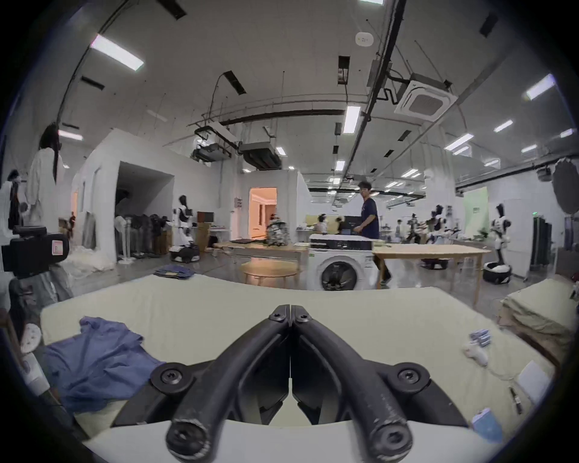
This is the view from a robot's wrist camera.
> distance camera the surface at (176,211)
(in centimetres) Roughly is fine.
333
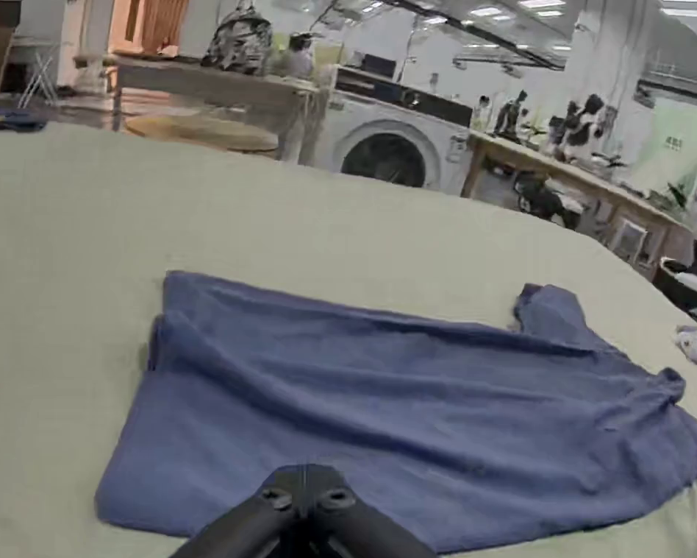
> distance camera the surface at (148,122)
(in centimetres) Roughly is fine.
172
